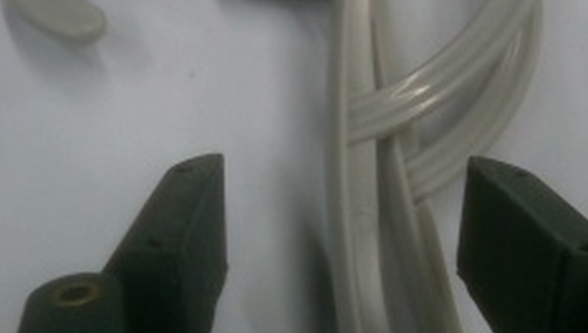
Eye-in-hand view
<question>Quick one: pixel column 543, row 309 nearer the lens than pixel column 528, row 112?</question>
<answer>yes</answer>
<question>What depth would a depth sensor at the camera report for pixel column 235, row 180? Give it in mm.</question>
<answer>127 millimeters</answer>
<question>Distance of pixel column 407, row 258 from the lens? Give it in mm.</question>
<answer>115 millimeters</answer>
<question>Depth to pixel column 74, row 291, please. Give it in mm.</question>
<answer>67 millimeters</answer>
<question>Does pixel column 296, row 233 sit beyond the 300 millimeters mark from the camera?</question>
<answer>no</answer>
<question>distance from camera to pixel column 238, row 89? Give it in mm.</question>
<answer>135 millimeters</answer>
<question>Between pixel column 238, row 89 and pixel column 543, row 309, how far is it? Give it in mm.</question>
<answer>87 millimeters</answer>
